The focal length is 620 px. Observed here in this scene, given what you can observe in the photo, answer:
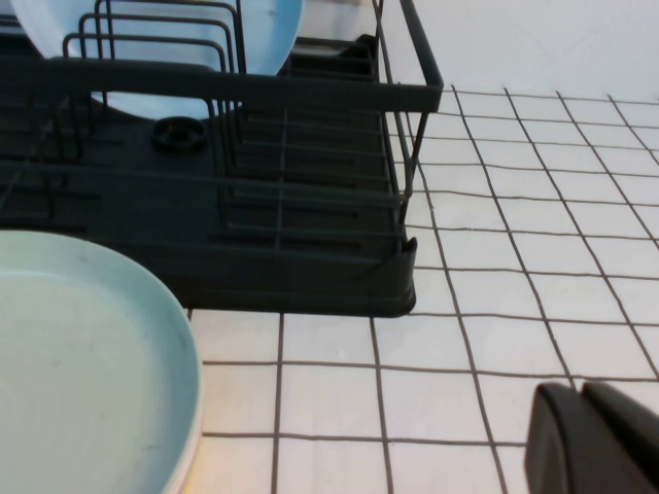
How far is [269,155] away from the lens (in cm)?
44.7

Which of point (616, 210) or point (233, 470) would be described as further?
point (616, 210)

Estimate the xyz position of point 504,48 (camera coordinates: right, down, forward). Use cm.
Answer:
(16.5, -18.6, 56.6)

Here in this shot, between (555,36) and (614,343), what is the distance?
0.322 m

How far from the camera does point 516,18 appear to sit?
0.548m

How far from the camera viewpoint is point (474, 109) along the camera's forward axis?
551 millimetres

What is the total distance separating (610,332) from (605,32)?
0.326 m

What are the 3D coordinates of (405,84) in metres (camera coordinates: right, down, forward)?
(0.036, -0.073, 0.267)

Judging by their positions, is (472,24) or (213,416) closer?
(213,416)

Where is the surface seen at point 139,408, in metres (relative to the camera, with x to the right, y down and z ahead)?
(-0.077, 0.065, 0.265)

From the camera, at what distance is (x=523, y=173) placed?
0.482 metres

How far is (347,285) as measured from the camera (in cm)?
34.5

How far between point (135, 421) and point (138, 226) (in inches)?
5.53

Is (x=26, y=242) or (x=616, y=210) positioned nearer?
(x=26, y=242)

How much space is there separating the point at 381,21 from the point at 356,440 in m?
0.389

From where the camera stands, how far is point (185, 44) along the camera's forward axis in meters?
0.463

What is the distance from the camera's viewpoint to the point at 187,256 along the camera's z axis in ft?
1.134

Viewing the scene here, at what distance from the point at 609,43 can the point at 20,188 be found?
0.503 meters

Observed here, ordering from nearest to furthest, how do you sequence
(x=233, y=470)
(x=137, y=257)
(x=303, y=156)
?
1. (x=233, y=470)
2. (x=137, y=257)
3. (x=303, y=156)

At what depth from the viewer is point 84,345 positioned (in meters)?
0.286

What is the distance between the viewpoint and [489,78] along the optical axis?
584 mm

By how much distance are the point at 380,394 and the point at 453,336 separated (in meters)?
0.062

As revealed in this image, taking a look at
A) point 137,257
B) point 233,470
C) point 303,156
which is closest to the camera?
point 233,470
